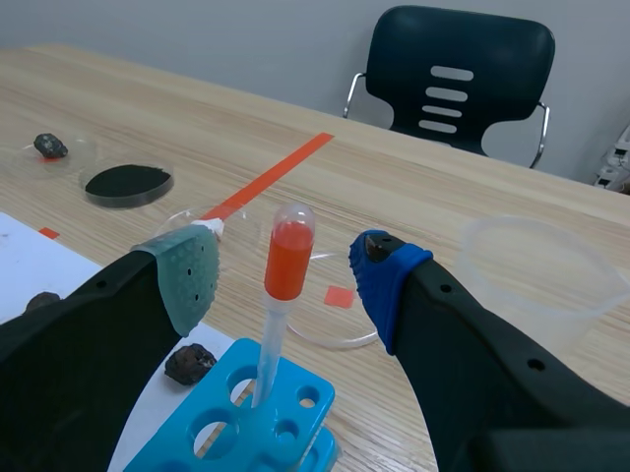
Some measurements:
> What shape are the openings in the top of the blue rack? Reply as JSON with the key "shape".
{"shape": "round"}
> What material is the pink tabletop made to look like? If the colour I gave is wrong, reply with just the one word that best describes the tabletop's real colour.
Tan
> How far off is the point at (x=579, y=40) from whoever took this picture? I need it in millimetres. A rough figure will do. Just the number.
1173
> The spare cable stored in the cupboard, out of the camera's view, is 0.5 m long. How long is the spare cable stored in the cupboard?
The spare cable is 0.5 m long.
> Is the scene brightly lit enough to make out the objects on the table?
Yes, the lighting is bright enough to see the objects on the table clearly.
> Say the depth of the dropper located at (x=288, y=258). I need it in millimetres. A rough figure will do. Just the number.
104
